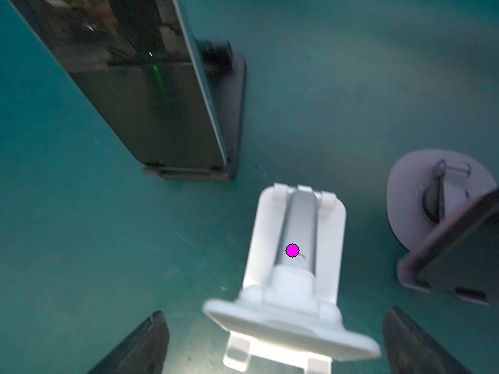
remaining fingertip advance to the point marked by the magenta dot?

3 centimeters

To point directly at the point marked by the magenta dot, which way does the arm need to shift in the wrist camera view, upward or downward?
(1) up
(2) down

1

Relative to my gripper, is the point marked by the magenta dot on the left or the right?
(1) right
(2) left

1

